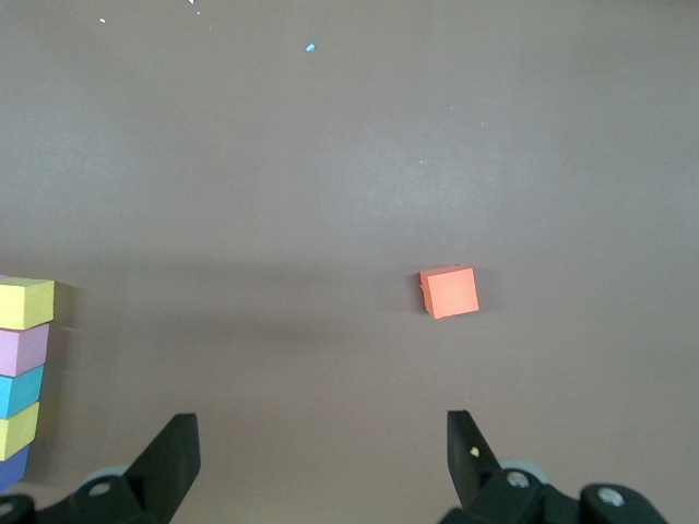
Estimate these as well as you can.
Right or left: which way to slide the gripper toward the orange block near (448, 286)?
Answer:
right
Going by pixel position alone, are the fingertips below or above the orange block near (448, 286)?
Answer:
below
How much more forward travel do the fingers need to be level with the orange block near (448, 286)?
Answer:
39.9 centimeters
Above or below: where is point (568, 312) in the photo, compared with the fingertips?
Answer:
above
